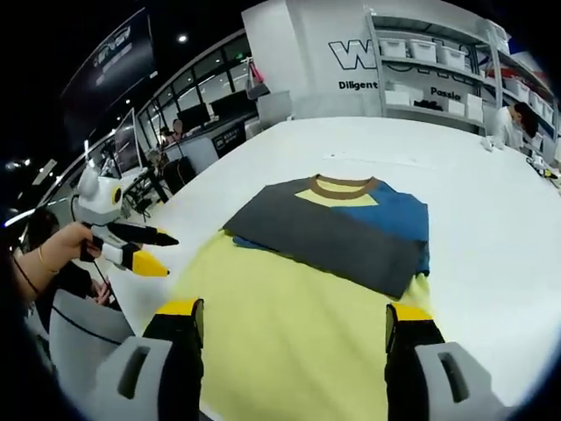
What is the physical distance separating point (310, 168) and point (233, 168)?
10.77 inches

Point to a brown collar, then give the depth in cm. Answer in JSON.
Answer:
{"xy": [343, 184], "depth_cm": 35.8}

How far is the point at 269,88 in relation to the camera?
2.073 meters

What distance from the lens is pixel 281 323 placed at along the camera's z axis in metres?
0.183

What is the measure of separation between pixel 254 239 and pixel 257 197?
0.126 meters

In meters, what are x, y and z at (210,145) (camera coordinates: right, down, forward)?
(-0.937, -0.870, 1.895)

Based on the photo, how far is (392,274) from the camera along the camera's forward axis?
0.188 m

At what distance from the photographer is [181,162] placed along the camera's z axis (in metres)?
2.030

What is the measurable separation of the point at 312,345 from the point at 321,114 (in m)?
1.192

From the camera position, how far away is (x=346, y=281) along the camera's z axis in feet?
0.674

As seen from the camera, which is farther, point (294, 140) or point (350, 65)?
point (350, 65)

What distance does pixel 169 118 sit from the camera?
374.7 cm

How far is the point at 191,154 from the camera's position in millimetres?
2075

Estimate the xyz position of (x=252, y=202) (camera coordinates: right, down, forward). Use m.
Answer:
(-0.078, -0.036, 0.371)

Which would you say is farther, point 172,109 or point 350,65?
point 172,109

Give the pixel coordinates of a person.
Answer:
(517,123)

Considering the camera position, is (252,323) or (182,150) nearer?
(252,323)

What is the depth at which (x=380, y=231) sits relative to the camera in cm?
24.2

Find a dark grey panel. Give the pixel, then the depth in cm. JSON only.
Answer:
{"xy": [324, 232], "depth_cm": 26.7}

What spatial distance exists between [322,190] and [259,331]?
0.887 ft
